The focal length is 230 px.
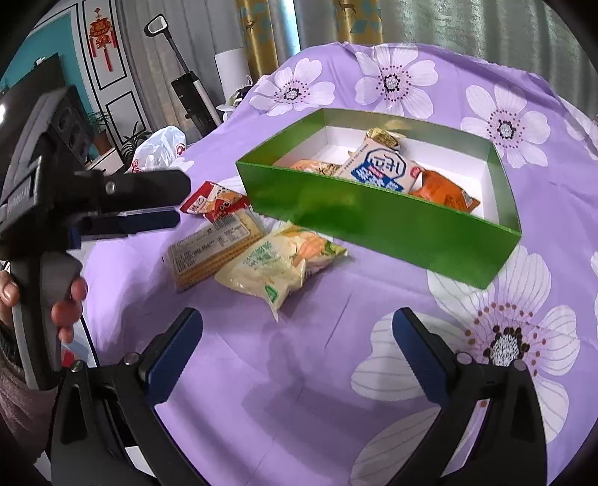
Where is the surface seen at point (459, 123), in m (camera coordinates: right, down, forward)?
(0.354, -0.268, 0.366)

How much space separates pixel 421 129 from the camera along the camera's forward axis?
0.256 m

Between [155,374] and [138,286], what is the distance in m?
0.196

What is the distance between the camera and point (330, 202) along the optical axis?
0.190 m

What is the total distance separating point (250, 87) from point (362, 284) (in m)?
0.768

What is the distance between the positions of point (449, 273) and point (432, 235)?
0.143 ft

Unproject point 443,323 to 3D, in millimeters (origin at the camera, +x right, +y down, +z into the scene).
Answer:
(110, 60, 143)

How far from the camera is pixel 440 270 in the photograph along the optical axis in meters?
0.169

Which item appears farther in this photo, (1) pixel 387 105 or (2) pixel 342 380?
(1) pixel 387 105

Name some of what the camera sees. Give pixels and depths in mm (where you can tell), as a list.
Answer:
- flowered purple cloth (504,337)
- vacuum cleaner (187,86): 945 mm
- blue-and-white packet (381,168): 196 mm
- orange packet (444,193): 169 mm
- pale yellow bag (276,267): 179 mm
- green box (373,221): 178 mm

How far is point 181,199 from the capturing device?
0.093 meters

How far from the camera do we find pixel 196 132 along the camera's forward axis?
1.541 m

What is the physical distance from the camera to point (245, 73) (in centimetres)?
89.9

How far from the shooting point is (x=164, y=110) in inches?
59.70

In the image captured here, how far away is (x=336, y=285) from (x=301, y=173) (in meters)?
0.097

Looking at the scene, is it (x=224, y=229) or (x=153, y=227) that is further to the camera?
(x=224, y=229)

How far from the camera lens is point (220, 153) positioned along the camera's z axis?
1.309ft

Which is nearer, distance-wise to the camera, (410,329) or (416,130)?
(410,329)
